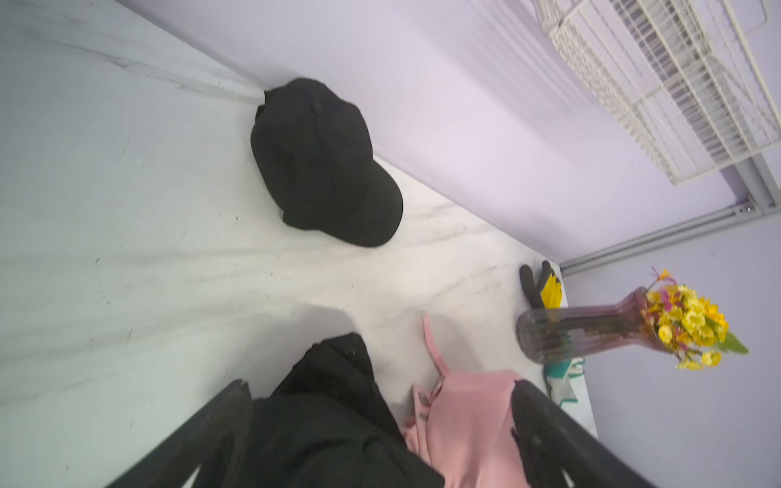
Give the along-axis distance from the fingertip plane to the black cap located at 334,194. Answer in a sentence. Depth-wise, along the approach, the black cap located at 334,194 lies in front of the fingers by 0.289 m.
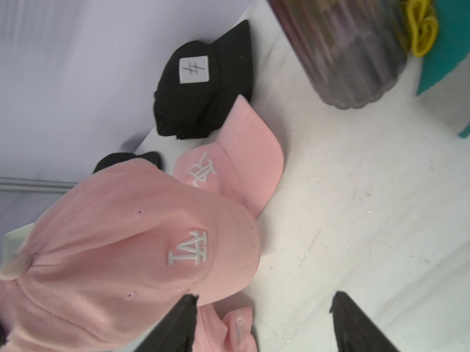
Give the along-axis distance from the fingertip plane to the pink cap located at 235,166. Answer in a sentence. Depth-wise, along the approach, the pink cap located at 235,166 lies in front of the fingers by 0.240 m.
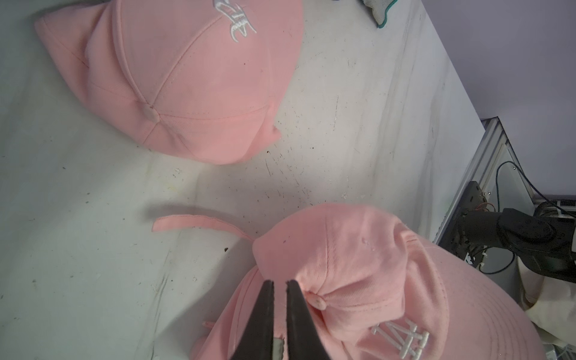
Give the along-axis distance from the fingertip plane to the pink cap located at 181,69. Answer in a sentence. Depth-wise, along the approach, the pink cap located at 181,69 lies in front of the fingers by 0.116 m.
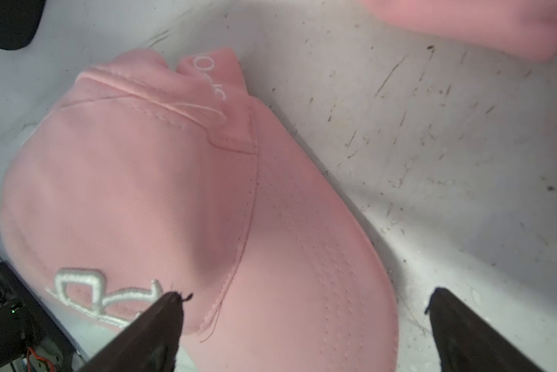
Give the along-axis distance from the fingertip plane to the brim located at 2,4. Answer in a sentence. Depth-wise, along the approach, the brim located at 2,4 lies in front of the fingers by 0.247 m.
